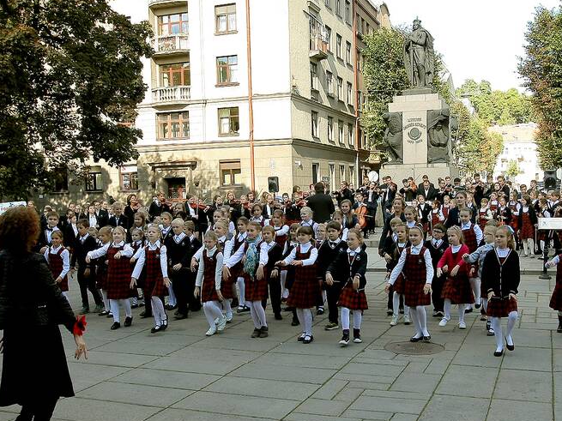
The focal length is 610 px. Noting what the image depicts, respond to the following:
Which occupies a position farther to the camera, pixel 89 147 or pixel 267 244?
pixel 89 147

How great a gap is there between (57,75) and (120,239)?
14229 millimetres

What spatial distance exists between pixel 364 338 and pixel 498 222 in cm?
423

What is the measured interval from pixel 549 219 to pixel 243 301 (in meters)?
5.73

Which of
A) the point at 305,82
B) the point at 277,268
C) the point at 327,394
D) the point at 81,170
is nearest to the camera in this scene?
the point at 327,394

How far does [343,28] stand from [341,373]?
44553 millimetres

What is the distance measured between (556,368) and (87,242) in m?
8.69

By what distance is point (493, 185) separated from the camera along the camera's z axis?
19.8 metres

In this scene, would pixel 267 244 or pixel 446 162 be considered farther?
pixel 446 162

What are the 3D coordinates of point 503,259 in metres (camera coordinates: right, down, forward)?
(2.81, 0.62, 7.47)

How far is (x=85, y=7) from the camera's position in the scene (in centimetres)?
2249

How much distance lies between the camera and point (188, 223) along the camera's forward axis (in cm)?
1044

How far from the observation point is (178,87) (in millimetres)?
38411

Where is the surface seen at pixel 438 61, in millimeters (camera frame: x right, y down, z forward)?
(12729, -12107, 48081)

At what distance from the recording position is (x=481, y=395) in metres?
5.92

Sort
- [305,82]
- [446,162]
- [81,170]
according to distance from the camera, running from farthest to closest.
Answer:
[305,82] > [81,170] > [446,162]

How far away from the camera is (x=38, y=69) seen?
2207 cm

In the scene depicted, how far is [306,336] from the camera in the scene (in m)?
8.52

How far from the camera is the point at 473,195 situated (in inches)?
669

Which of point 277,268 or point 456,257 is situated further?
point 277,268

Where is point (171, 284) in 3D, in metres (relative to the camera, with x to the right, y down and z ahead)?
(-1.89, 1.28, 10.75)

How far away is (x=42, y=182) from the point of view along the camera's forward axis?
953 inches

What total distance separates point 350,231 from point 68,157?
66.3 feet
